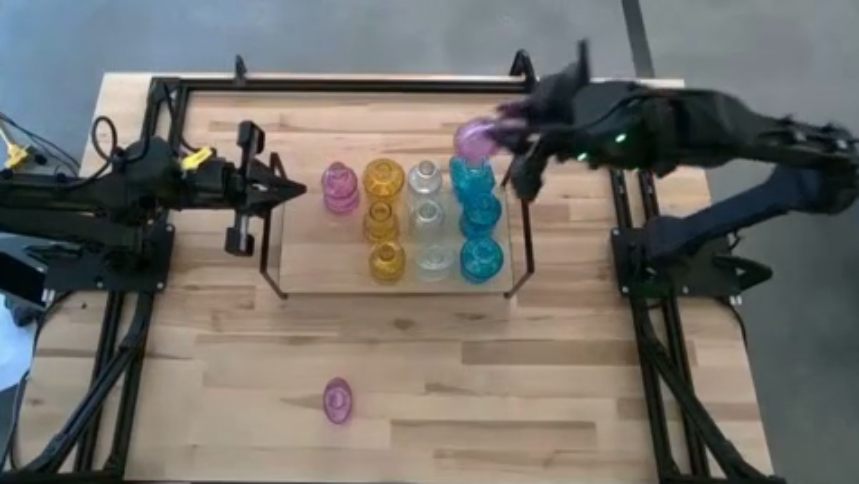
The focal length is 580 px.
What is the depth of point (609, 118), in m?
0.546
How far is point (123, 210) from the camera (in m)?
0.778
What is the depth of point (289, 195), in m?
0.769
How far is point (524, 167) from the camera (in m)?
0.638
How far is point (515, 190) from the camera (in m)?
0.658
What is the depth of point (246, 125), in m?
0.778
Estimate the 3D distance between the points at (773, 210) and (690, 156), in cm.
29.4
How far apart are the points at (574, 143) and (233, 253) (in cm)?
44.0
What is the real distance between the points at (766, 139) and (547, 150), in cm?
21.5
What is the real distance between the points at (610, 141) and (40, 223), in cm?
77.1
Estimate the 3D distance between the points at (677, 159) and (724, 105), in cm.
7.0
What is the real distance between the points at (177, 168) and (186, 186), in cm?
3.5
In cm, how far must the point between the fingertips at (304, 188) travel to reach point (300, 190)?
0.7
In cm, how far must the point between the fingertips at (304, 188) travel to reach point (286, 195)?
2.6
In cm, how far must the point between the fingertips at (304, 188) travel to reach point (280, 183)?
3.2
